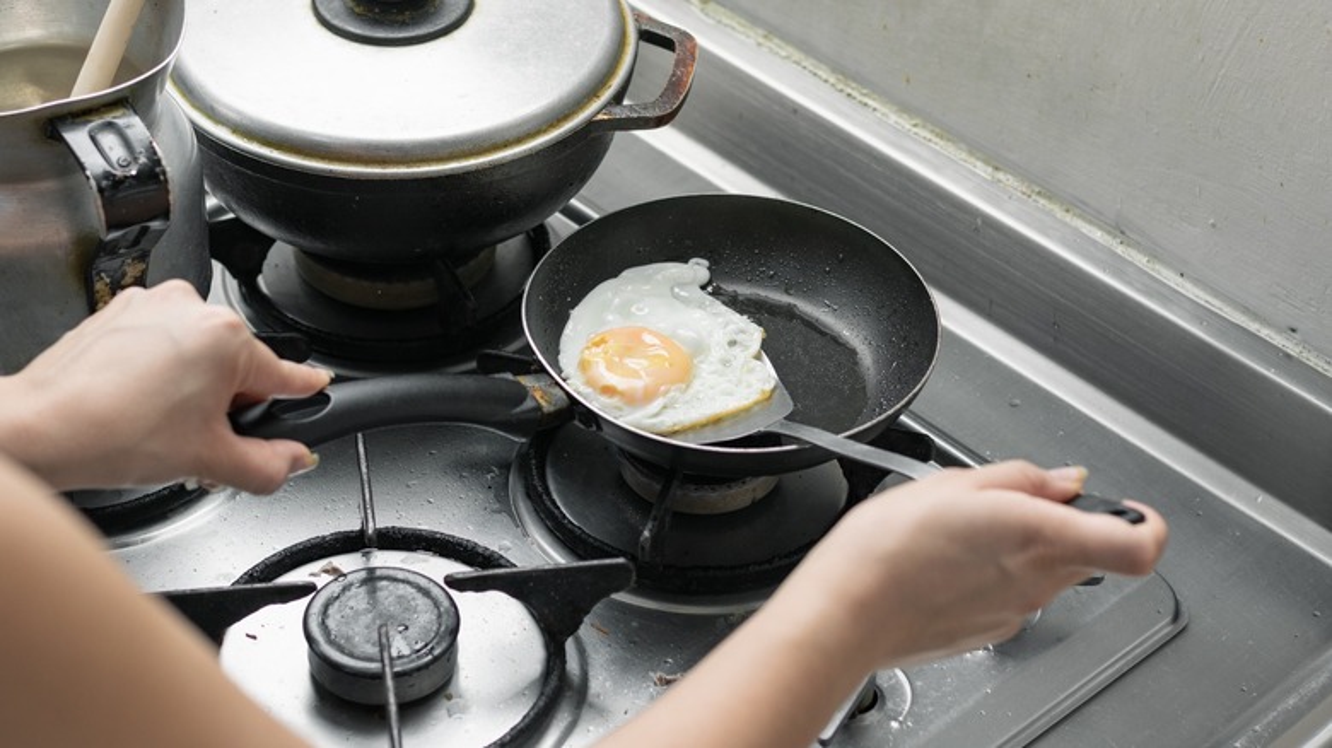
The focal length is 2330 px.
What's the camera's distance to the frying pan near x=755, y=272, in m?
The depth is 1.208 meters.
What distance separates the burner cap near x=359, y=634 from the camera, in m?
1.007 meters.
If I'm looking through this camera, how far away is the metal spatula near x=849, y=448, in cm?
That's 102.9 centimeters.
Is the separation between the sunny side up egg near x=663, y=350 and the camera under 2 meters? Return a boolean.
True
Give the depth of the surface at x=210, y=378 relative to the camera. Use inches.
Estimated at 36.4 inches.
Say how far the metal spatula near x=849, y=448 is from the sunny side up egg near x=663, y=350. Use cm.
It's about 12.9 centimeters.
